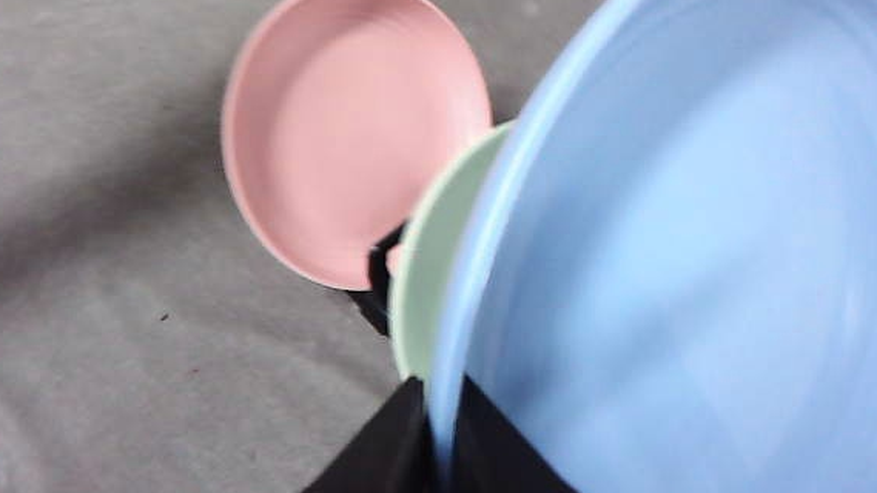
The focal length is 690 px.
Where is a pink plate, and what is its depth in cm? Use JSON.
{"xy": [355, 96], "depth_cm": 46.1}
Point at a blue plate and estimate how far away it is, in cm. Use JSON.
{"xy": [680, 302], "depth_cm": 15.6}
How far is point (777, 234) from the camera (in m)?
0.161
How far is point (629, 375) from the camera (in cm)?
15.4
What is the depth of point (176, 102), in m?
0.557
